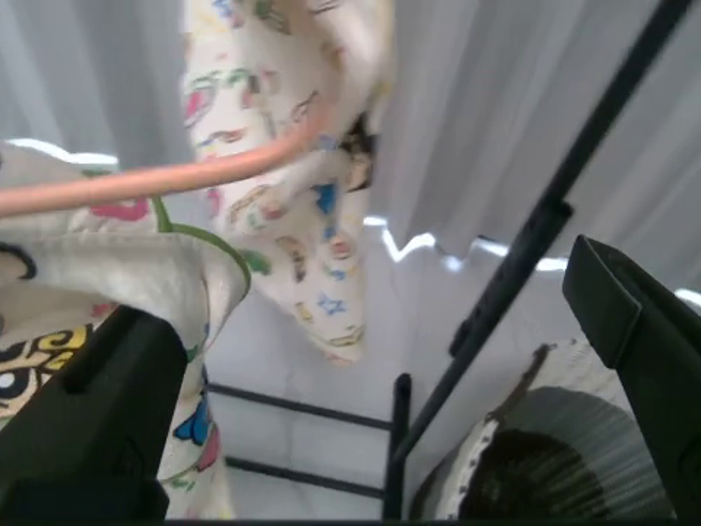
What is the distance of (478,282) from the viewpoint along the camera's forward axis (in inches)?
52.56

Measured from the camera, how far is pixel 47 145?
1.417m

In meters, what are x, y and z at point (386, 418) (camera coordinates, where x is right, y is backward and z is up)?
(0.080, -1.067, -0.353)

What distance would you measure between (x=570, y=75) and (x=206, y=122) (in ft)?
2.647

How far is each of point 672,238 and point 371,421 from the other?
0.925 meters

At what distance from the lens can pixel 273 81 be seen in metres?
0.357

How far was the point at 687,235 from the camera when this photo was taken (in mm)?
1208

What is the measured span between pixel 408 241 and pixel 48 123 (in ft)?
3.591

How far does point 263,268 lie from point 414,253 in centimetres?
95.0

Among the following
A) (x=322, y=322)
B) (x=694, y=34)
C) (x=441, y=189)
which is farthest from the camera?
(x=441, y=189)

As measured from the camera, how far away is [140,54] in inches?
45.38

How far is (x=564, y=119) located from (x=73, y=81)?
121.3cm

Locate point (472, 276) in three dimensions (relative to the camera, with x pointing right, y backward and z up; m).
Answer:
(0.347, -1.343, -0.040)

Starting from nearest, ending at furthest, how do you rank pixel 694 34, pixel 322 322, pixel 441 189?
pixel 322 322 → pixel 694 34 → pixel 441 189

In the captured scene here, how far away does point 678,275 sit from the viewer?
1.308 m

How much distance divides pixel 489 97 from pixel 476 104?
0.033 m

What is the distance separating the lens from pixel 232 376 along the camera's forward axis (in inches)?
42.56

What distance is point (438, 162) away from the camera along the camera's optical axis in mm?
1183

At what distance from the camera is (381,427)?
104.5 cm

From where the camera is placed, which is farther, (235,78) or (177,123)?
(177,123)

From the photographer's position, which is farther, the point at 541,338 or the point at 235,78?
the point at 541,338

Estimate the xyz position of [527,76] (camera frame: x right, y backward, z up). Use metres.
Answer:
(0.363, -0.959, 0.382)

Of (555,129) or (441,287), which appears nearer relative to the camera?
(555,129)
